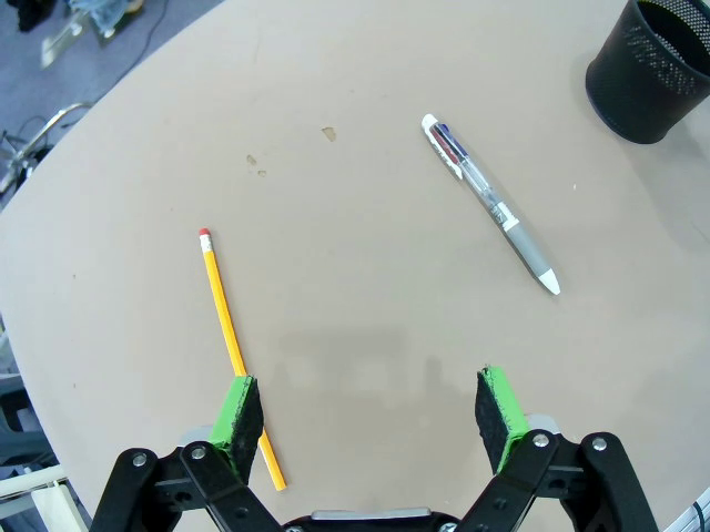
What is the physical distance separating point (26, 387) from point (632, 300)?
1.718ft

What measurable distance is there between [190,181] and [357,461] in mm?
232

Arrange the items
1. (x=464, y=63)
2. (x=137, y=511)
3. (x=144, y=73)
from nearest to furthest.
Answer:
(x=137, y=511) < (x=464, y=63) < (x=144, y=73)

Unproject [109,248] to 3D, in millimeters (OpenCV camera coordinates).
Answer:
(-200, -18, 285)

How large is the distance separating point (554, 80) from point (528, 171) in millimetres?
81

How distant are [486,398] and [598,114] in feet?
0.776

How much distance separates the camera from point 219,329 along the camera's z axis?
10.38 inches

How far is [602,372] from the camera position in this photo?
8.75 inches

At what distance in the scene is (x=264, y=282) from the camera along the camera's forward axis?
0.263 meters

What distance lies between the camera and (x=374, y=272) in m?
0.253

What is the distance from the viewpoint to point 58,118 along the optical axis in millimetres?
1110

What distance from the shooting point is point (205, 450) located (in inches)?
3.71

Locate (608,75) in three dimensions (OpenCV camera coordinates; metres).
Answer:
(0.171, -0.131, 0.209)

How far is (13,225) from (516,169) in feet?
1.544

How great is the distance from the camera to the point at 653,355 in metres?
0.217

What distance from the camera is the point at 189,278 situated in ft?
0.890

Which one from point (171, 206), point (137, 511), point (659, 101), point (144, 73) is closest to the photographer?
point (137, 511)

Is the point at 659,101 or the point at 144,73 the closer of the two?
the point at 659,101

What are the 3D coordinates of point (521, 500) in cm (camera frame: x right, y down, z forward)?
(3.7, 5.1, 7.4)

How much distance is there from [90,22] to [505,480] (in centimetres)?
250.3

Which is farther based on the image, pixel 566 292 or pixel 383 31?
pixel 383 31

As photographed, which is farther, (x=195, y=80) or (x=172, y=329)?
(x=195, y=80)

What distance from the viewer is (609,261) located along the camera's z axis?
230 millimetres
